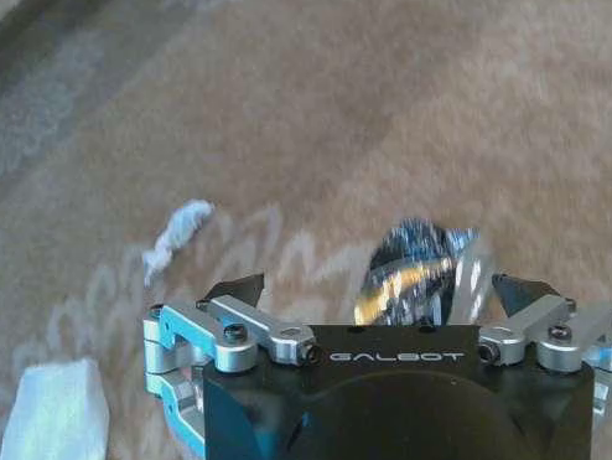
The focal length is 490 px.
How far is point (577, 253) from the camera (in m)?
0.284
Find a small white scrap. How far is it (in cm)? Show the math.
Location: (190, 217)
Edge pixels: (145, 270), (203, 200)
Size in the image = √((203 - 145)² + (270 - 200)²) = 91 px
Real size ≈ 7.7 cm
Depth = focal length × real size / size in the image = 490 × 7.7 / 91 = 41.5 cm
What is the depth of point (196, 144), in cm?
50.2
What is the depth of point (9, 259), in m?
0.533
